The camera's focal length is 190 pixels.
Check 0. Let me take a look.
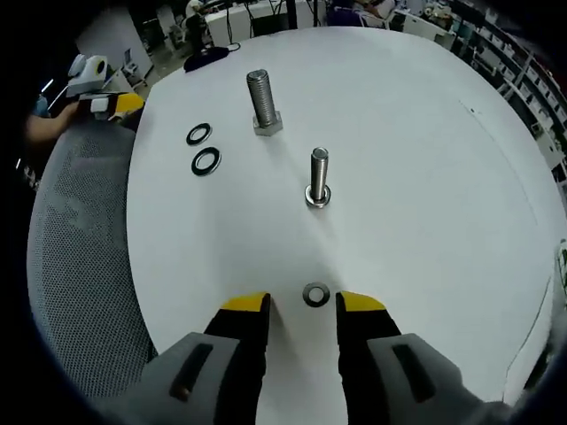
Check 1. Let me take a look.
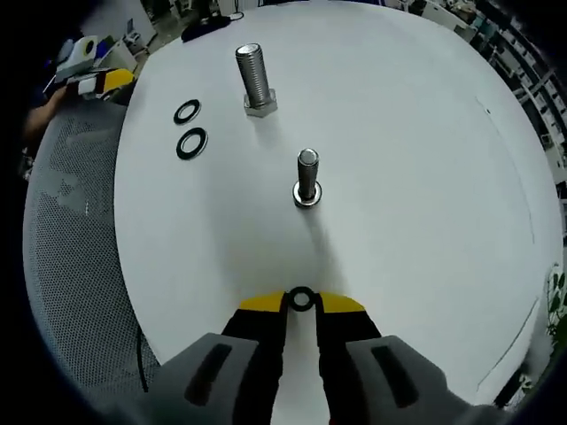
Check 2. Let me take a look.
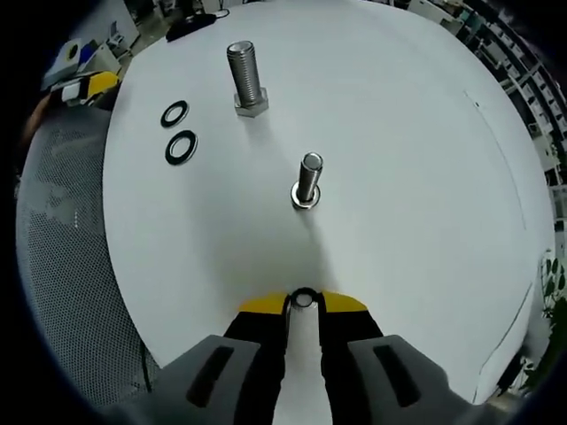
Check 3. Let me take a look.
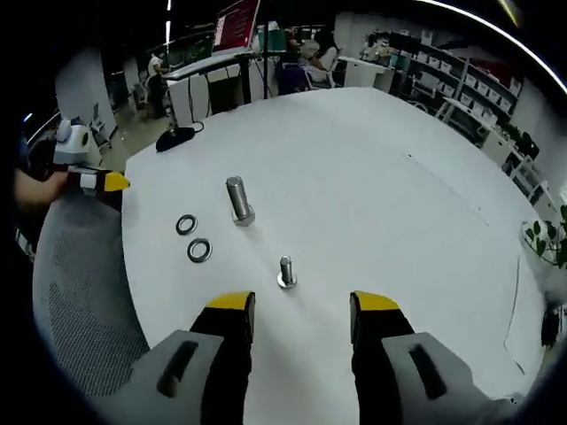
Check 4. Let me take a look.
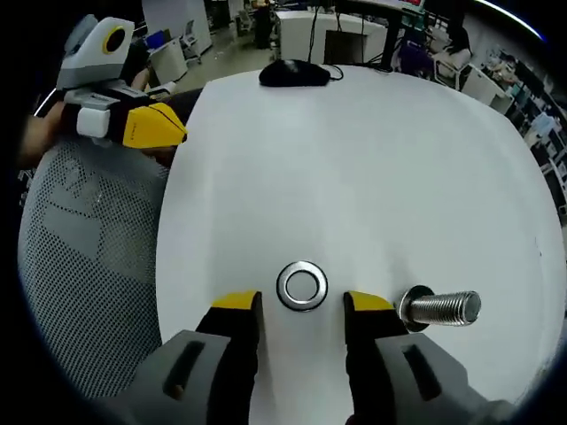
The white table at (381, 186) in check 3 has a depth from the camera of 30.3 cm.
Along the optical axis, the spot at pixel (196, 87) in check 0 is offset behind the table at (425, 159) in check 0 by 9.0 cm.
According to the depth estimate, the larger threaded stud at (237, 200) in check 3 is 21.4 cm from the camera.
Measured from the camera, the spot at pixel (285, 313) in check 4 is 12.0 cm away.
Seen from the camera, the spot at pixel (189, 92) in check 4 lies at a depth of 60.6 cm.
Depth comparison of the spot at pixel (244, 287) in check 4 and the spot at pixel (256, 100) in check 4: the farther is the spot at pixel (256, 100) in check 4.
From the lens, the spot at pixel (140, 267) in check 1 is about 13.0 cm away.
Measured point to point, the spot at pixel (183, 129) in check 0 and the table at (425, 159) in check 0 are 29.9 cm apart.
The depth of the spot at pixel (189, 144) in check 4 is 19.9 cm.
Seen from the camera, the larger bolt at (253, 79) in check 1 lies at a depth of 11.6 cm.
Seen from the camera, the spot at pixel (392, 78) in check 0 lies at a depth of 22.2 cm.
